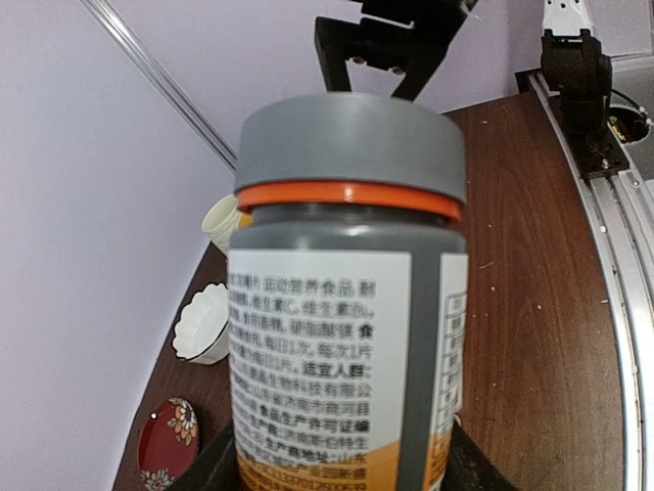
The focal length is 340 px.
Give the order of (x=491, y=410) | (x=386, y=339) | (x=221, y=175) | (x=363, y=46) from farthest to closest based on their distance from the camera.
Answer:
(x=221, y=175), (x=491, y=410), (x=363, y=46), (x=386, y=339)

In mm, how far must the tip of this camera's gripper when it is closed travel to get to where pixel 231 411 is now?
385

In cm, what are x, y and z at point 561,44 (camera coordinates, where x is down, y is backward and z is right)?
(-24.2, -28.5, 25.8)

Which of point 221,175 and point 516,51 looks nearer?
point 516,51

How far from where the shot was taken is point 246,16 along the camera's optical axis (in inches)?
21.90

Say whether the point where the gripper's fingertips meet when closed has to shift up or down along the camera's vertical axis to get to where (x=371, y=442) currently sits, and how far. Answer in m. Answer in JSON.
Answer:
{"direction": "up", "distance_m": 0.022}

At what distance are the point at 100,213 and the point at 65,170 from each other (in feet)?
0.372

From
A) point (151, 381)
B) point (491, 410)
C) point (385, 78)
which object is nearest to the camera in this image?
point (491, 410)

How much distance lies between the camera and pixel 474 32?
49.3 centimetres

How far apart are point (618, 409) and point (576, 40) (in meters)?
0.378

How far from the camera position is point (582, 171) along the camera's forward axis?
1.115 feet

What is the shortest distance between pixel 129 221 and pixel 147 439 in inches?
16.52

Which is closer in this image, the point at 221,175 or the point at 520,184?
the point at 520,184

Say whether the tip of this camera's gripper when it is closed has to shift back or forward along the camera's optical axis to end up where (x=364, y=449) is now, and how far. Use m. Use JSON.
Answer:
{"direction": "back", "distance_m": 0.042}

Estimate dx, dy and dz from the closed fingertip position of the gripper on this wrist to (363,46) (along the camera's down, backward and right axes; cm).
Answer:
(-15.5, -5.4, 1.2)

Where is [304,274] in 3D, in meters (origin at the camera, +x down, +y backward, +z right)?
(0.003, -0.052, -0.005)

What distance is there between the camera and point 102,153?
57.2cm

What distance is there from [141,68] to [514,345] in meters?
0.912

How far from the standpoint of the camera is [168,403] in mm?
464

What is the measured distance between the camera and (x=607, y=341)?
0.781 feet

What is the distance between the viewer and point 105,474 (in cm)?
45.1

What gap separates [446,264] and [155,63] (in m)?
0.891

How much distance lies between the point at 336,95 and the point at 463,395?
1.002 ft

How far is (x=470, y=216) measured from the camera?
1.349 ft

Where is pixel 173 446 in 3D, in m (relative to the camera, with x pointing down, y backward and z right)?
(0.280, -0.415, -0.240)

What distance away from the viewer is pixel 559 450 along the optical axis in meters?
0.210

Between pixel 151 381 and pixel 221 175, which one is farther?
pixel 221 175
